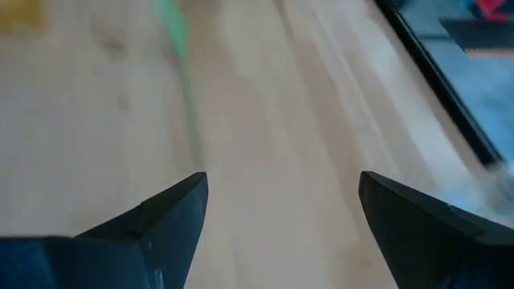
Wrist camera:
fingertip move to the green stem at column 186, row 77	left by 10.1 cm, up by 1.7 cm and forward by 24.8 cm
